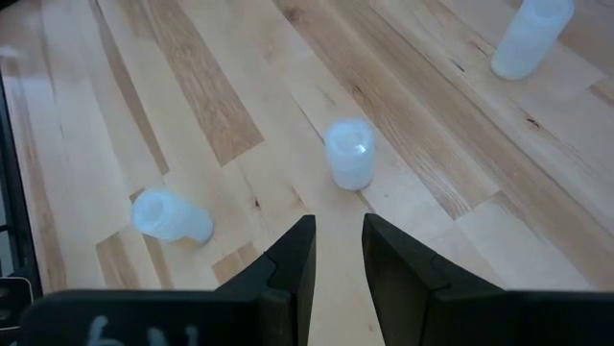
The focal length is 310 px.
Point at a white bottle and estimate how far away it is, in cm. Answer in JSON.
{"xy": [542, 17], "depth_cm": 21.3}
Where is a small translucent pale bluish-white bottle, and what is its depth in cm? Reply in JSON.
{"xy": [350, 140], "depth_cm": 20.4}
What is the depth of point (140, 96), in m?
0.335
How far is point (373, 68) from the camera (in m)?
0.295
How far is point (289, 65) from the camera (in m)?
0.314
